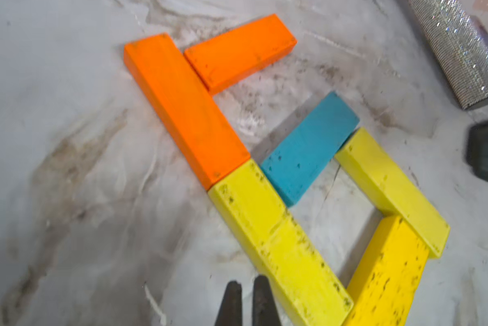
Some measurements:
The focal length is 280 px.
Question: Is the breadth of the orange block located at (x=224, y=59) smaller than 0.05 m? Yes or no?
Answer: yes

